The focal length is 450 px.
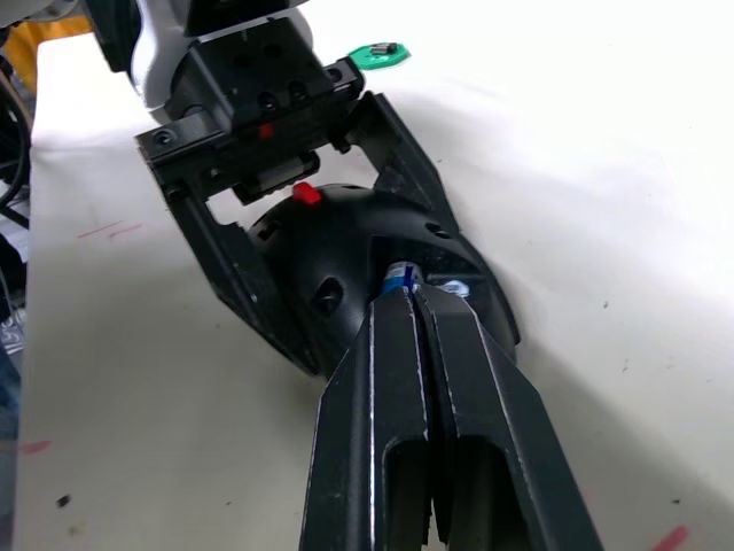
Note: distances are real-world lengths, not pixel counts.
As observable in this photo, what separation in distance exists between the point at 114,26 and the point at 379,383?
5.94 inches

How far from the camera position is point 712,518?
95mm

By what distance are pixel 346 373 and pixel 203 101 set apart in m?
0.11

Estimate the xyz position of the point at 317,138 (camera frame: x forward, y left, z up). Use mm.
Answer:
(165, 18, 49)

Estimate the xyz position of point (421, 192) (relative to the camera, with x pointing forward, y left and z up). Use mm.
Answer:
(159, -19, 28)

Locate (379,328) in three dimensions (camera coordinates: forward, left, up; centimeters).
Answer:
(7.3, -0.2, -0.9)

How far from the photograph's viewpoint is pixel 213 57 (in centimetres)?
13.4

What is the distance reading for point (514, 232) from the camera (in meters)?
0.17

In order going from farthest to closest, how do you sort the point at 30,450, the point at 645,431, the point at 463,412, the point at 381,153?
the point at 381,153, the point at 30,450, the point at 645,431, the point at 463,412

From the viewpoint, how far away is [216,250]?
13.1 centimetres

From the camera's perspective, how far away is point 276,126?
144 millimetres

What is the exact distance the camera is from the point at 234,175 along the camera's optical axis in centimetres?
15.2

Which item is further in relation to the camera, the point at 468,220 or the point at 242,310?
the point at 468,220

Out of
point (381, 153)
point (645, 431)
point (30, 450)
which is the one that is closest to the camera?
point (645, 431)

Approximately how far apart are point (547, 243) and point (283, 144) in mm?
99

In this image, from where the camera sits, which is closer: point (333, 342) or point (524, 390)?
point (524, 390)

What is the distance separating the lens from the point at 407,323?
0.244 feet

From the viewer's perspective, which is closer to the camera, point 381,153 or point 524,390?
point 524,390

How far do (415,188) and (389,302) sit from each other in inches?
3.41

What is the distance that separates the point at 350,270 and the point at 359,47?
281 millimetres

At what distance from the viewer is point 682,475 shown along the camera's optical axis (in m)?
0.10

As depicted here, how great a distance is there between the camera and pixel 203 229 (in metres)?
0.13

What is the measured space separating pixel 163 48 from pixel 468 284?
4.60 inches
